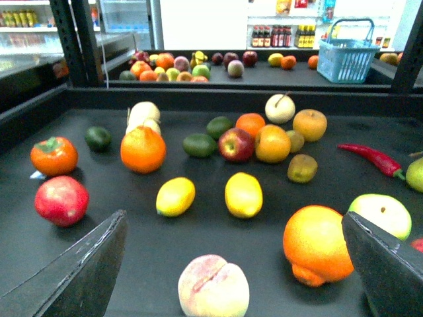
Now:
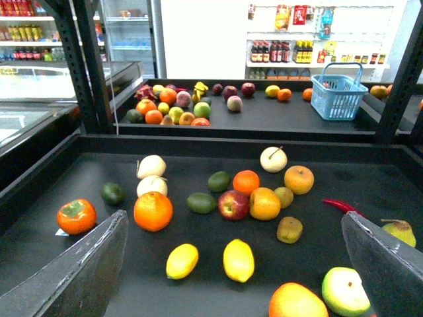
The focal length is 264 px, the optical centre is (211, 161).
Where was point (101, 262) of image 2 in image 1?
on the gripper
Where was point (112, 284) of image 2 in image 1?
on the gripper
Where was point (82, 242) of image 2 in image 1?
on the gripper
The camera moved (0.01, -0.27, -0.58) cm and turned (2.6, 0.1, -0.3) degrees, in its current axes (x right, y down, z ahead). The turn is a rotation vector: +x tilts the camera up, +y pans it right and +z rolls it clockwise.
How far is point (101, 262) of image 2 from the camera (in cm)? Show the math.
Match in image 1: it moves with the camera, so can't triangulate
Depth ≈ 8.0 cm
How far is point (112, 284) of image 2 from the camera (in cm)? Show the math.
Match in image 1: it moves with the camera, so can't triangulate
Depth ≈ 9.0 cm
